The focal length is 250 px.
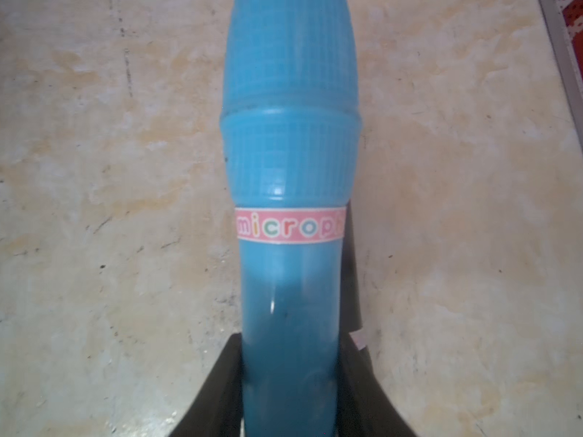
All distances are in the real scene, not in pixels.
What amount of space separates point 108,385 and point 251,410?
0.154 meters

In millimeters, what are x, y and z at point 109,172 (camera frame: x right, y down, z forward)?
(-143, -34, 189)

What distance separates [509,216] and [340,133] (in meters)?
0.184

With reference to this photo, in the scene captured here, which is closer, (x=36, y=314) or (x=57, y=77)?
(x=36, y=314)

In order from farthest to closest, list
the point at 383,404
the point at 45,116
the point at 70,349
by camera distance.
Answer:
the point at 45,116, the point at 70,349, the point at 383,404

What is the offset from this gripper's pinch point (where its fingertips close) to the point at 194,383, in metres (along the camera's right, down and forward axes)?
(-0.065, 0.056, 0.072)

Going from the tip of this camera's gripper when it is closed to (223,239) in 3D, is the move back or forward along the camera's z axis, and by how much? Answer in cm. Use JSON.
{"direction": "forward", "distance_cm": 8.5}

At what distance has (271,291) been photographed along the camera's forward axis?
2.89 inches

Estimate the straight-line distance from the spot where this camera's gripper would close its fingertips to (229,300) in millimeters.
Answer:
91

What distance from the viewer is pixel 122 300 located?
6.90 inches

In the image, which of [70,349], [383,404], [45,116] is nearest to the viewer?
[383,404]

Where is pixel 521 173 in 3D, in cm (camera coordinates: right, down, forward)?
(17.4, -3.2, 18.8)

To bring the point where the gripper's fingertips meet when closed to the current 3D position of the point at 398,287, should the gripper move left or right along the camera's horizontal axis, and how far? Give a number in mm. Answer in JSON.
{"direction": "right", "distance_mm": 77}

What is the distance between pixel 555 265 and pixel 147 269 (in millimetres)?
293

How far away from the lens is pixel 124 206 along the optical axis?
0.185m

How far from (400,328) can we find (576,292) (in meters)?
0.126

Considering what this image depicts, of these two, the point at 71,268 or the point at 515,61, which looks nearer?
the point at 71,268

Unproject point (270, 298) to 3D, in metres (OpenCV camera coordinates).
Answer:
(-0.006, 0.022, 0.074)

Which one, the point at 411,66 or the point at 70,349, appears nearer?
the point at 70,349

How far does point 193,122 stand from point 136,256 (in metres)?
0.105

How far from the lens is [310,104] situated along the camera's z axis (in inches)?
2.64

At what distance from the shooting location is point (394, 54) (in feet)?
0.665

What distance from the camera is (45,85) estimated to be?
19.9 cm

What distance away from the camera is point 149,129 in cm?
19.3

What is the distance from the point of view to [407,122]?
0.635 ft

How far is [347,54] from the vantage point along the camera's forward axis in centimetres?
7.4

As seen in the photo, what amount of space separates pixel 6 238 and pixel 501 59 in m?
0.412
